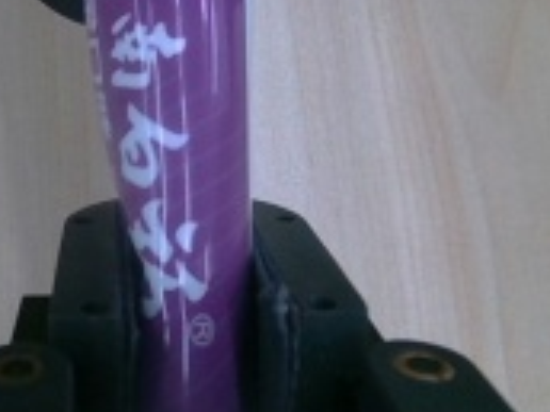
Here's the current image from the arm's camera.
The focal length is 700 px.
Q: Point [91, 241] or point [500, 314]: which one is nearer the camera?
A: That would be point [91, 241].
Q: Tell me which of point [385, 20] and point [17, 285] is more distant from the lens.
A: Probably point [385, 20].
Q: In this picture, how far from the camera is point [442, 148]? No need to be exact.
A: Depth: 18cm.
